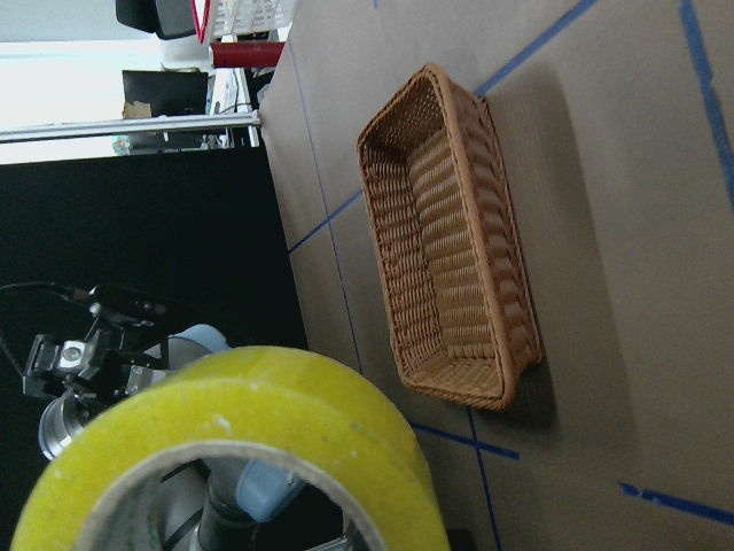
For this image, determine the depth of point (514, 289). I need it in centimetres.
52.5 cm

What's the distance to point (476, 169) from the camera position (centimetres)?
51.0 cm

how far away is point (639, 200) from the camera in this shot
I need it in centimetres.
39.9 cm

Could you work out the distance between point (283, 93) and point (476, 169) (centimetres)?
85.6 cm

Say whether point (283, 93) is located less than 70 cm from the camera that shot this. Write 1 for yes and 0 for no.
0

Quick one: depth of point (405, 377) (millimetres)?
694 mm

